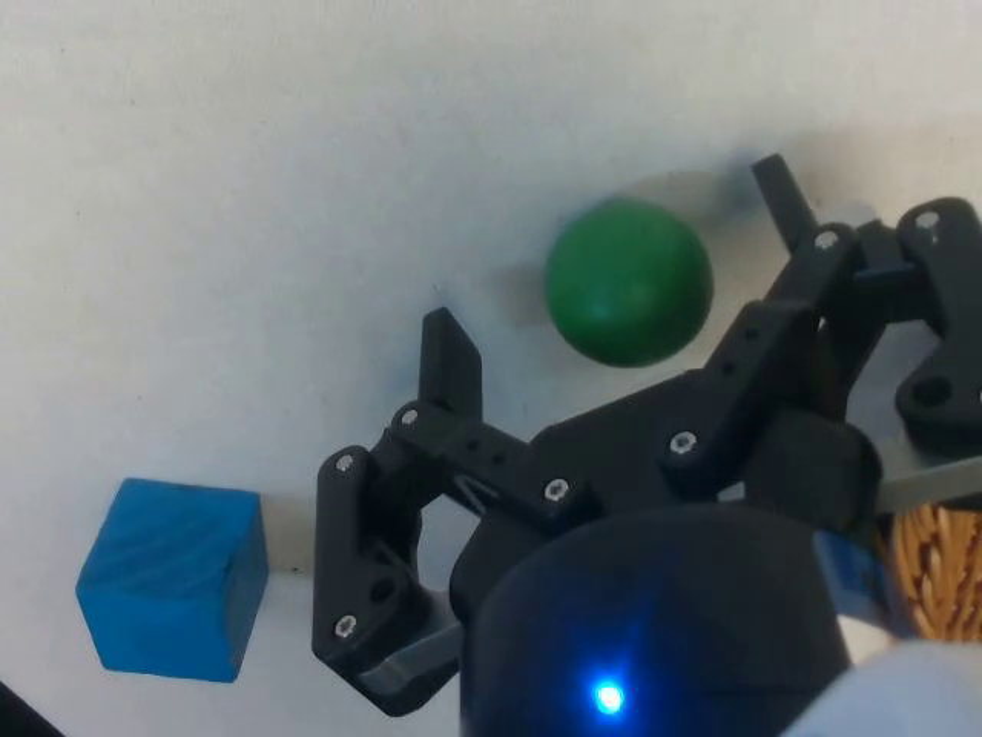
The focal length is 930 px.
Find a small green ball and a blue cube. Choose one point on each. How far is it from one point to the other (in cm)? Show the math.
Small green ball: pixel (628, 281), depth ≈ 22.1 cm
Blue cube: pixel (168, 598), depth ≈ 30.9 cm
Offset in the image plane ≈ 16.8 cm
Depth offset = 30.9 - 22.1 = 8.8 cm
Total distance = √(offset in the image plane² + depth offset²) = √(16.8² + 8.8²) = 19.0 cm
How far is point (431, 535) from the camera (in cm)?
35.4
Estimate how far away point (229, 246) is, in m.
0.272
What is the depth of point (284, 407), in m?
0.314
